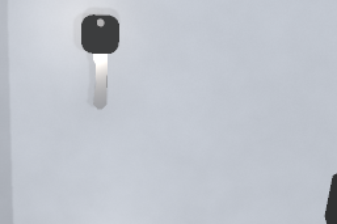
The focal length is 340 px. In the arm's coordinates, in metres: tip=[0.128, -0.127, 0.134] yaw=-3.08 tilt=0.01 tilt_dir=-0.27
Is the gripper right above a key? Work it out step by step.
Key: pixel (100, 50)
Spot straight below the gripper: (130, 95)
Error right in the image ~ -0.016 m
Error up in the image ~ 0.026 m
Image right, in the arm's axes = (cos(yaw), sin(yaw)) = (cos(-3.08), sin(-3.08)) = (-0.998, -0.062)
Image up, in the arm's axes = (-sin(yaw), cos(yaw)) = (0.062, -0.998)
Move = error right * image right + error up * image up = -0.016 * (-0.998, -0.062) + 0.026 * (0.062, -0.998) = (0.018, -0.025) m
Target = tip + move = (0.128, -0.127) + (0.018, -0.025) = (0.146, -0.152) m
Length of the move = sqrt(0.018**2 + (-0.025)**2) = 0.031 m
Lined up (within 0.02 m)? 0.031 >= 0.02, so no
